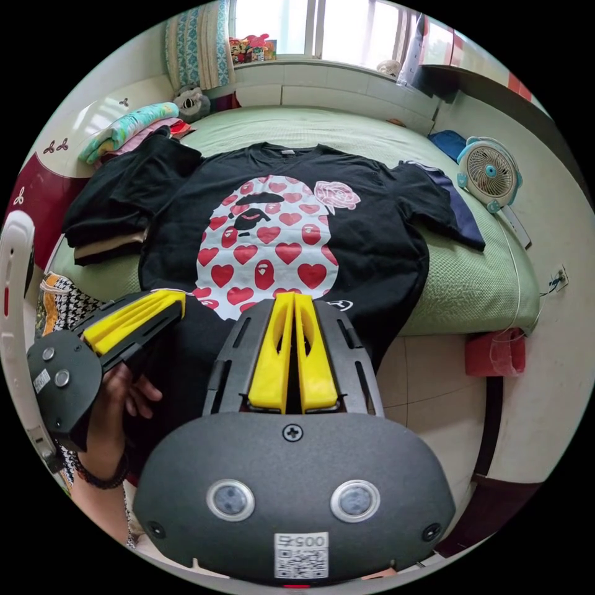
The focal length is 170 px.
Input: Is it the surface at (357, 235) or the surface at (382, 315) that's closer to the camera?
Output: The surface at (382, 315)
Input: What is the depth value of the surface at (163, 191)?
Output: 281 millimetres
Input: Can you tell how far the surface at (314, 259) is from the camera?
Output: 258 millimetres
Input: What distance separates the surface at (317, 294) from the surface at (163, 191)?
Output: 427 millimetres
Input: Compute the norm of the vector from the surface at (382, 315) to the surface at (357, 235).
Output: 141 millimetres
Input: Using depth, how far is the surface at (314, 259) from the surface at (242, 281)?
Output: 116 millimetres
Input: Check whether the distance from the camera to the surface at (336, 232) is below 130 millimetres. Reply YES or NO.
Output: NO
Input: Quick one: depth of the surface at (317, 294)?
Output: 245 millimetres
